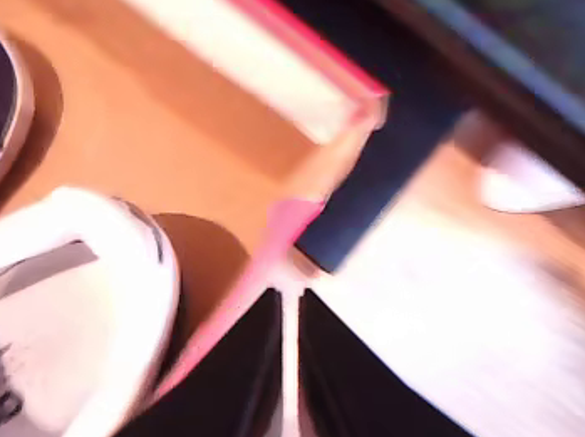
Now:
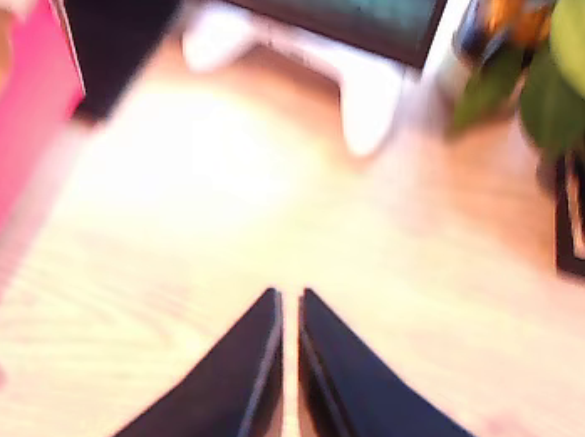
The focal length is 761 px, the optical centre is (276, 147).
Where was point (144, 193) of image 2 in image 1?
hidden
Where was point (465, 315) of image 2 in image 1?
out of view
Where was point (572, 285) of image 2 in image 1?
out of view
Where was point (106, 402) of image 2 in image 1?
out of view
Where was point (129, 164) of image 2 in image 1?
hidden
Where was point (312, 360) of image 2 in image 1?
on the gripper
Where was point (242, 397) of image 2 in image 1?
on the gripper
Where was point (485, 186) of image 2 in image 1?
out of view
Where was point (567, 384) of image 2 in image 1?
out of view
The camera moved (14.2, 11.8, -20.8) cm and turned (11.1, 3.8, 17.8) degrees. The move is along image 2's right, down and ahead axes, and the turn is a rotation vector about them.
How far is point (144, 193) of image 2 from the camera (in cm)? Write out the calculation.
Same point in image 1: hidden, so can't triangulate
Estimated depth ≈ 48.1 cm
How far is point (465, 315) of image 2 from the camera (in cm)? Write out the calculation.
Same point in image 1: out of view, so can't triangulate
Estimated depth ≈ 45.1 cm
